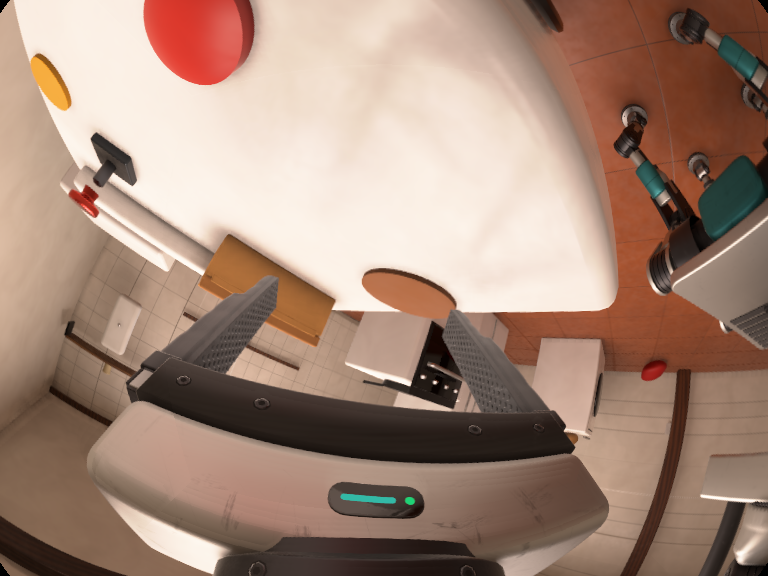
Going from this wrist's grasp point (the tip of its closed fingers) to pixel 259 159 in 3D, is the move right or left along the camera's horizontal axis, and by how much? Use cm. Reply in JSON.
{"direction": "left", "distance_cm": 6.7}

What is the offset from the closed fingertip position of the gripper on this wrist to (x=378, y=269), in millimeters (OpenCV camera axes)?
(10, -32, 49)

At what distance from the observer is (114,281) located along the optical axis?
2.271m

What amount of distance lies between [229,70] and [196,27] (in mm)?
29

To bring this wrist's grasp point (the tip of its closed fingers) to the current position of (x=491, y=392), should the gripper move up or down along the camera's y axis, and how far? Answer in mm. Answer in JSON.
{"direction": "down", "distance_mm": 36}

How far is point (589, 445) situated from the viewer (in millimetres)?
2390

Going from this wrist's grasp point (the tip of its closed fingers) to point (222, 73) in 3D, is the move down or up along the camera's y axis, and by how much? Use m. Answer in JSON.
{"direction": "up", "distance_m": 0.115}

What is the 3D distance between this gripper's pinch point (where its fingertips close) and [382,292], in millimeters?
89

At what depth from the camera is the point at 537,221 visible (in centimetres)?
13.1

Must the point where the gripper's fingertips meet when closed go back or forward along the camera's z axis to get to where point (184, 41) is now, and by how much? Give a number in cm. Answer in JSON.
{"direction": "back", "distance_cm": 13.9}

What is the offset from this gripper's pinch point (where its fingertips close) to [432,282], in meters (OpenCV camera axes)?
(0.057, -0.020, 0.036)

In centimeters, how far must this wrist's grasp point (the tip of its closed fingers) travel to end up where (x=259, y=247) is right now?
19.0

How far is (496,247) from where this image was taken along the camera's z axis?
16.6 cm

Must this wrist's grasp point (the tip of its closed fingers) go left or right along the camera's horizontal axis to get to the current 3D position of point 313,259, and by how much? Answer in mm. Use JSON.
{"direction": "left", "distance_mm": 60}

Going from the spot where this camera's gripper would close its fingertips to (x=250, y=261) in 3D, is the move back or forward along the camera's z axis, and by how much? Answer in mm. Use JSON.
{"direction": "forward", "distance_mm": 121}

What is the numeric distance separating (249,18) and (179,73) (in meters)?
0.055

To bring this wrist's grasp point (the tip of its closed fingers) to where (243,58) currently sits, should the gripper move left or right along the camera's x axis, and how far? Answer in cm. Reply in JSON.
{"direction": "left", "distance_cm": 4.8}

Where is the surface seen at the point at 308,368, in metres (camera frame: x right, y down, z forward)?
(-1.096, 1.169, 3.924)

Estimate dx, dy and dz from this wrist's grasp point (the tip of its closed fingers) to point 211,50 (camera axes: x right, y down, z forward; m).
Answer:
(-0.059, -0.117, -0.132)

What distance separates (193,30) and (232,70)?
0.096 ft
